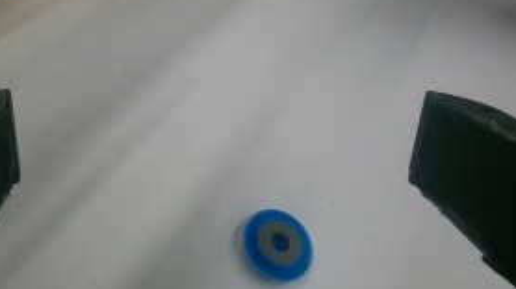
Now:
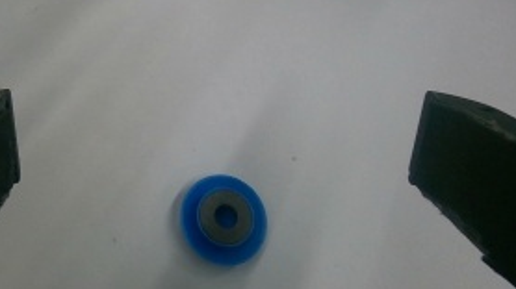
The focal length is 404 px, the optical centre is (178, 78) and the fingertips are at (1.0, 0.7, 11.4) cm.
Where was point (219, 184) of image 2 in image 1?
[273, 216]
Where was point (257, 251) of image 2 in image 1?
[306, 271]
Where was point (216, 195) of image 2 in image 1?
[271, 224]
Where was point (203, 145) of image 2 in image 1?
[258, 185]
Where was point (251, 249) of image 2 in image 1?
[301, 269]
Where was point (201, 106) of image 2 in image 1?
[256, 154]
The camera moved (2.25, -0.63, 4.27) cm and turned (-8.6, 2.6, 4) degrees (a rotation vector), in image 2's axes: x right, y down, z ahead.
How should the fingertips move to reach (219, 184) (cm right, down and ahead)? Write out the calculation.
Same point in image 1: (273, 216)
Lens distortion: small
Without the rotation = (273, 216) rotated by (8.6, -2.6, -4) degrees = (258, 144)
Shift in y = 144 - 184 = -40 px
Pixels from centre = 144 - 78 = 66 px
Depth = (focal length · move down - pixels from centre · move ahead) / shift = (404 · (-0.63) - 66 · 4.27) / (-40) = (-254.52 - 281.82) / (-40) = -536.34 / (-40) = 13.4 cm
Right of the camera = (x - centre x) · depth / focal length = (219 - 178) · 13.4 / 404 = 1.4 cm
Down from the camera = (y - centre y) · depth / focal length = (184 - 78) · 13.4 / 404 = 3.5 cm
Offset = (right, down, depth) - fingertips = (1.4, 3.5, 13.4) - (1.0, 0.7, 11.4) = (0.4, 2.8, 2.0) cm
Between the fingers? no
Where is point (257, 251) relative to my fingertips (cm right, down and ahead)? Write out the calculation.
Same point in image 1: (306, 271)
Lens distortion: small
Without the rotation = (306, 271) rotated by (8.6, -2.6, -4) degrees = (290, 191)
Shift in y = 191 - 251 = -60 px
Pixels from centre = 191 - 78 = 113 px
Depth = (focal length · move down - pixels from centre · move ahead) / shift = (404 · (-0.63) - 113 · 4.27) / (-60) = (-254.52 - 482.51) / (-60) = -737.03 / (-60) = 12.3 cm
Right of the camera = (x - centre x) · depth / focal length = (257 - 178) · 12.3 / 404 = 2.4 cm
Down from the camera = (y - centre y) · depth / focal length = (251 - 78) · 12.3 / 404 = 5.3 cm
Offset = (right, down, depth) - fingertips = (2.4, 5.3, 12.3) - (1.0, 0.7, 11.4) = (1.4, 4.6, 0.9) cm
Between the fingers? no
